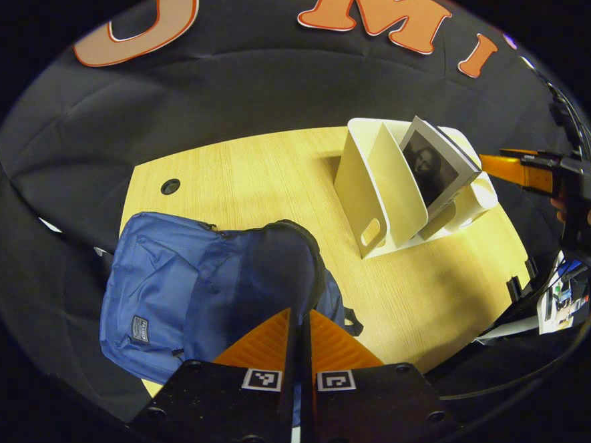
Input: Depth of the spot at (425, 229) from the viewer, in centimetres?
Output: Around 43.8cm.
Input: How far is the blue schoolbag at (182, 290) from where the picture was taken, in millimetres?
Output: About 267mm from the camera.
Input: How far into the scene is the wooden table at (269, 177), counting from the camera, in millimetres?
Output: 531mm from the camera.
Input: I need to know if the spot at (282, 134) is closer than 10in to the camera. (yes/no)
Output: no
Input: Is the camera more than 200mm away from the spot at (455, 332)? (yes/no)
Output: yes
